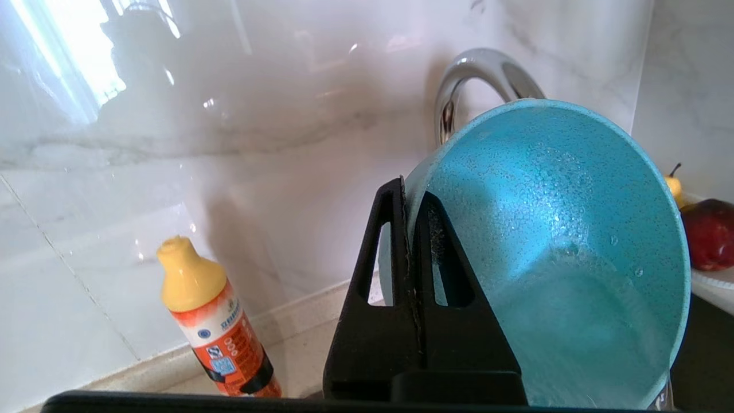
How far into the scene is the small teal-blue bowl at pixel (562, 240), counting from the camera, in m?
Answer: I'd estimate 0.170 m.
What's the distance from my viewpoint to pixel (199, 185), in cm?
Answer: Its depth is about 41.8 cm.
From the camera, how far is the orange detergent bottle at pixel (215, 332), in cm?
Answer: Somewhere near 34.9 cm.
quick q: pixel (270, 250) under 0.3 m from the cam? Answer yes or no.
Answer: No
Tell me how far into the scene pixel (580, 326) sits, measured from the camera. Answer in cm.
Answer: 15.3 cm or so.
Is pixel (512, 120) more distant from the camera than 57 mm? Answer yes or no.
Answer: Yes
